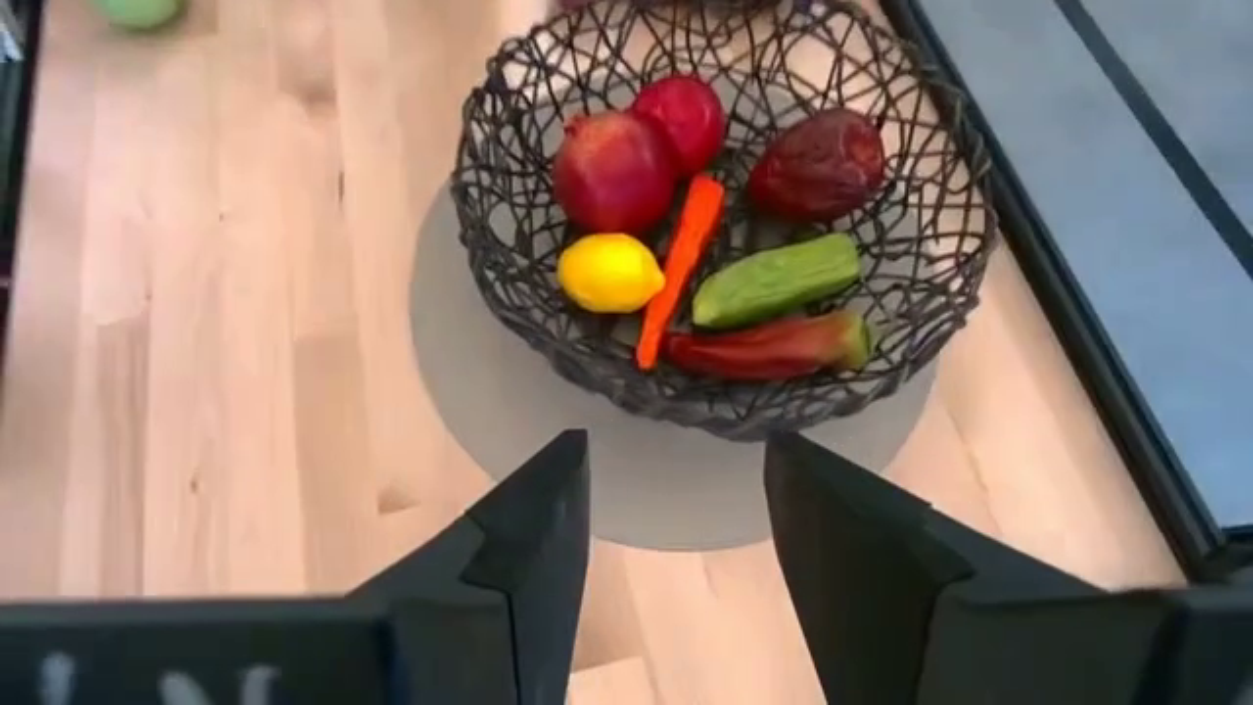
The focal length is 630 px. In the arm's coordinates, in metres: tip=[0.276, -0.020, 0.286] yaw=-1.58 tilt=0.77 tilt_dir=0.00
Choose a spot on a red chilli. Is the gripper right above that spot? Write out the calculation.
Red chilli: at (768, 349)
Where the gripper would land: (642, 577)
Error right in the image ≈ 0.076 m
Error up in the image ≈ 0.129 m
Image right, in the arm's axes = (cos(yaw), sin(yaw)) = (cos(-1.58), sin(-1.58)) = (-0.009, -1.000)
Image up, in the arm's axes = (-sin(yaw), cos(yaw)) = (1.000, -0.009)
Move = error right × image right + error up × image up = 0.076 × (-0.009, -1.000) + 0.129 × (1.000, -0.009) = (0.128, -0.077) m
Target = tip + move = (0.276, -0.020) + (0.128, -0.077) = (0.404, -0.097) m
Length of the move = √(0.128² + (-0.077)²) = 0.149 m
Lined up (within 0.02 m)? 0.149 ≥ 0.02, so no
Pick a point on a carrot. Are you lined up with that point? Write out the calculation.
Carrot: at (676, 271)
Where the gripper would land: (642, 577)
Error right in the image ≈ 0.022 m
Error up in the image ≈ 0.189 m
Image right, in the arm's axes = (cos(yaw), sin(yaw)) = (cos(-1.58), sin(-1.58)) = (-0.009, -1.000)
Image up, in the arm's axes = (-sin(yaw), cos(yaw)) = (1.000, -0.009)
Move = error right × image right + error up × image up = 0.022 × (-0.009, -1.000) + 0.189 × (1.000, -0.009) = (0.189, -0.024) m
Target = tip + move = (0.276, -0.020) + (0.189, -0.024) = (0.465, -0.044) m
Length of the move = √(0.189² + (-0.024)²) = 0.191 m
Lined up (within 0.02 m)? 0.191 ≥ 0.02, so no
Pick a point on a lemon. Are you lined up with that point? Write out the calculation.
Lemon: at (609, 271)
Where the gripper would land: (642, 577)
Error right in the image ≈ -0.022 m
Error up in the image ≈ 0.176 m
Image right, in the arm's axes = (cos(yaw), sin(yaw)) = (cos(-1.58), sin(-1.58)) = (-0.009, -1.000)
Image up, in the arm's axes = (-sin(yaw), cos(yaw)) = (1.000, -0.009)
Move = error right × image right + error up × image up = -0.022 × (-0.009, -1.000) + 0.176 × (1.000, -0.009) = (0.176, 0.020) m
Target = tip + move = (0.276, -0.020) + (0.176, 0.020) = (0.452, 0.000) m
Length of the move = √(0.176² + 0.020²) = 0.177 m
Lined up (within 0.02 m)? 0.177 ≥ 0.02, so no
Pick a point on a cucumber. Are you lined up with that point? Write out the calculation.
Cucumber: at (774, 284)
Where the gripper would land: (642, 577)
Error right in the image ≈ 0.083 m
Error up in the image ≈ 0.174 m
Image right, in the arm's axes = (cos(yaw), sin(yaw)) = (cos(-1.58), sin(-1.58)) = (-0.009, -1.000)
Image up, in the arm's axes = (-sin(yaw), cos(yaw)) = (1.000, -0.009)
Move = error right × image right + error up × image up = 0.083 × (-0.009, -1.000) + 0.174 × (1.000, -0.009) = (0.173, -0.085) m
Target = tip + move = (0.276, -0.020) + (0.173, -0.085) = (0.449, -0.105) m
Length of the move = √(0.173² + (-0.085)²) = 0.193 m
Lined up (within 0.02 m)? 0.193 ≥ 0.02, so no
